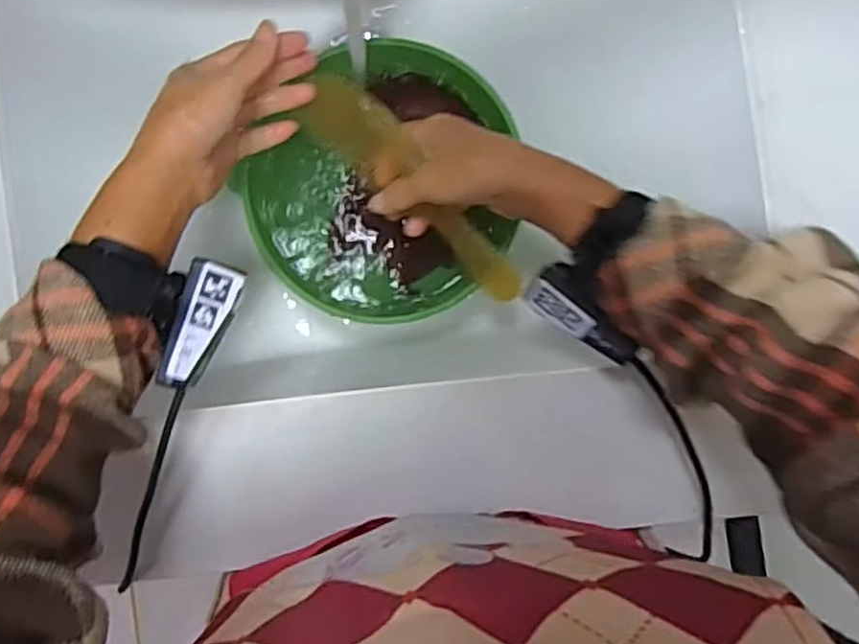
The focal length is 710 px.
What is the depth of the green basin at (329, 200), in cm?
51.5
